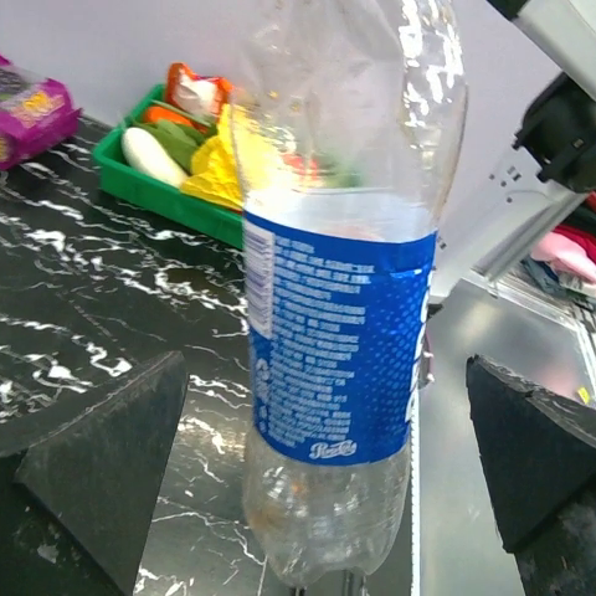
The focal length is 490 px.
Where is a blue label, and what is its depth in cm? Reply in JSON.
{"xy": [335, 303], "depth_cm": 13.0}
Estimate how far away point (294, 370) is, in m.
0.142
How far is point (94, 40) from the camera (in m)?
0.740
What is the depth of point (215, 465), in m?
0.502
